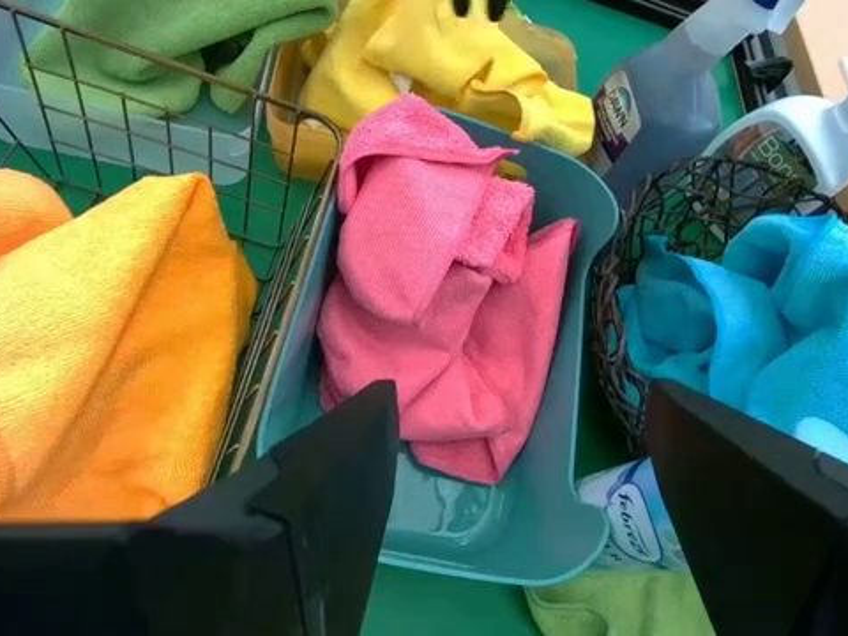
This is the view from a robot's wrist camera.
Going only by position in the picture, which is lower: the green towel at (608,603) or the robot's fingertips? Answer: In the picture, the green towel at (608,603) appears lower than the robot's fingertips.
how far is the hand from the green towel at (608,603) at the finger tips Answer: roughly 14.1 in
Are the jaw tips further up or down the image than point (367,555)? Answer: In the image, the jaw tips appear further up.
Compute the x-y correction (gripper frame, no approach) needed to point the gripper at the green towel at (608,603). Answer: The in-plane displacement from the gripper axis to the green towel at (608,603) amounts to 3.5 in right and 10.8 in down.
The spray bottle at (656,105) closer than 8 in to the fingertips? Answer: Nope.
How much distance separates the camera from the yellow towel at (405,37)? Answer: It's about 16.6 in away.
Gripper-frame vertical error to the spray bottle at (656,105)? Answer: The gripper's vertical error to the spray bottle at (656,105), expressed in its own frame, is 2.2 in up.
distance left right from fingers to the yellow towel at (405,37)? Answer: Roughly 2.3 in left for the yellow towel at (405,37).
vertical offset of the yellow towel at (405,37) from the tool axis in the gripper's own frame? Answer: About 4.0 in up.
